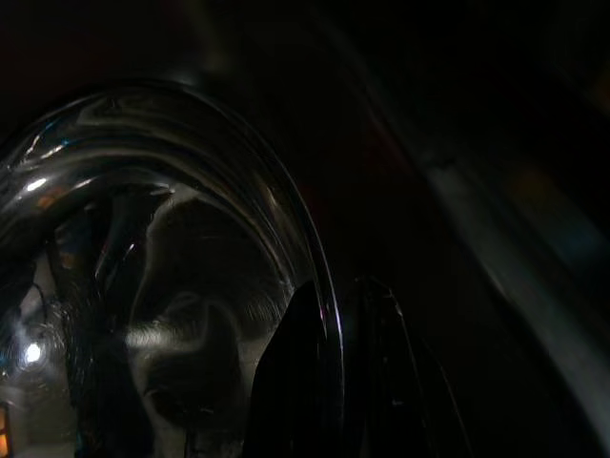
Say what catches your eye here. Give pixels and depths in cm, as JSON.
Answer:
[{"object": "bowl", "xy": [163, 239], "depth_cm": 14.1}]

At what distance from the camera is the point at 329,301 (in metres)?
0.089

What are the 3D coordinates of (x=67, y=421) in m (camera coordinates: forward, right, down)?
(0.135, -0.085, 0.069)

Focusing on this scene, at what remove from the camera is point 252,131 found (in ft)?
0.372

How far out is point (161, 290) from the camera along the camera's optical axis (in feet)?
0.451

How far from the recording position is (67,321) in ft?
0.473

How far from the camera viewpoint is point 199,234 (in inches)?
5.40

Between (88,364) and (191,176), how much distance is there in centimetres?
7.7

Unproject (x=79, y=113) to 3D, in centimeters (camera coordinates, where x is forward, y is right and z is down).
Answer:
(14.0, -8.3, -4.1)

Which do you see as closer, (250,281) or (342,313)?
(342,313)

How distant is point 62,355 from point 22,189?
0.065 meters

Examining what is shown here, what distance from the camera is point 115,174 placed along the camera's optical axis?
149 millimetres

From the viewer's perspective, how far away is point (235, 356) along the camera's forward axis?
126 mm

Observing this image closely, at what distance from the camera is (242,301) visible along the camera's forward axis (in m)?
0.128

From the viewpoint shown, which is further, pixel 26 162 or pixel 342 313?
pixel 26 162

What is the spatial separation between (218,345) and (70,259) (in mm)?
72

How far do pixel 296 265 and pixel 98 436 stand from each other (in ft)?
0.306

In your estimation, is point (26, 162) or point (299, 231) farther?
point (26, 162)
